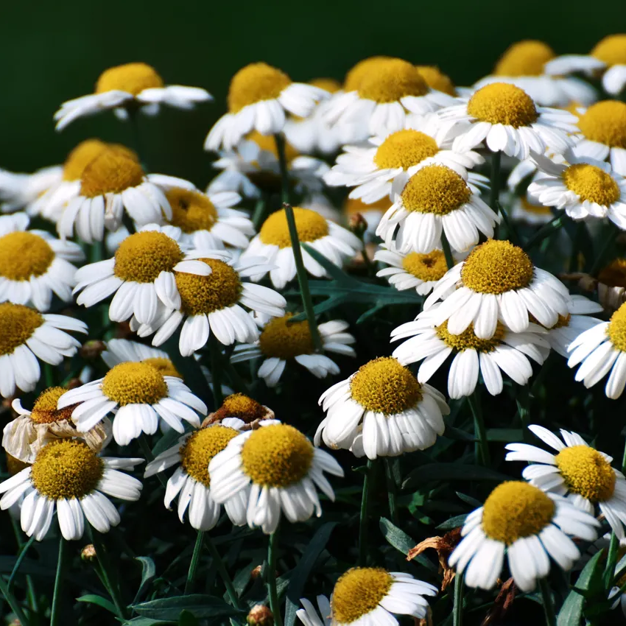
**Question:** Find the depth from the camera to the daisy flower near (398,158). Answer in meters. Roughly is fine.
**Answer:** Roughly 0.43 m from the viewpoint.

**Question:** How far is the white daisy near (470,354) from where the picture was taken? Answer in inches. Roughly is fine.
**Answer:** Around 15 in.

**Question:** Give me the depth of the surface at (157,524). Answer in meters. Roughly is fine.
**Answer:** The camera is 0.42 m from the surface at (157,524).

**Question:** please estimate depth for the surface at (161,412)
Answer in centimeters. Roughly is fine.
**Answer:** Depth: 37 cm.

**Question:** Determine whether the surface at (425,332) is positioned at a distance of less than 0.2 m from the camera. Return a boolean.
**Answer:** False

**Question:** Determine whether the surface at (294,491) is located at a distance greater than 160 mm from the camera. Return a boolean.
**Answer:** True

